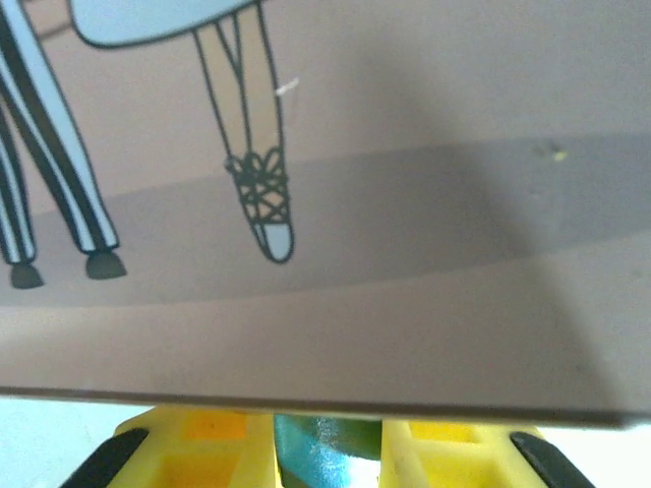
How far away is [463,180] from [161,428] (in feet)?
0.20

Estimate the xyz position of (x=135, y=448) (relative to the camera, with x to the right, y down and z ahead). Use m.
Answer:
(-0.028, 0.030, 0.059)

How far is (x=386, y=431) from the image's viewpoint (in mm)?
65

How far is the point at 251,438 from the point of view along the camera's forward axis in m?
0.06

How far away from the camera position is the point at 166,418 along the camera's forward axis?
0.07 metres

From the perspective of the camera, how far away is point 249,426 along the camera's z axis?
0.212 feet

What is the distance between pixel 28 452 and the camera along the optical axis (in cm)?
23.6

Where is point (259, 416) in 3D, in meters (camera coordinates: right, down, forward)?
(-0.011, 0.029, 0.068)

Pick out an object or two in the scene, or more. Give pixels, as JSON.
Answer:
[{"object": "padlock", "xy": [323, 460]}, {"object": "pink case", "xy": [387, 203]}]

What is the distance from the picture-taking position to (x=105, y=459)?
0.183 feet

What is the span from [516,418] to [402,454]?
0.02 meters

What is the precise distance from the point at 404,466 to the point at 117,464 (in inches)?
1.57

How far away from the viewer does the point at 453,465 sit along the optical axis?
5.9cm

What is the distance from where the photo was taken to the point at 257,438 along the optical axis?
0.06 meters
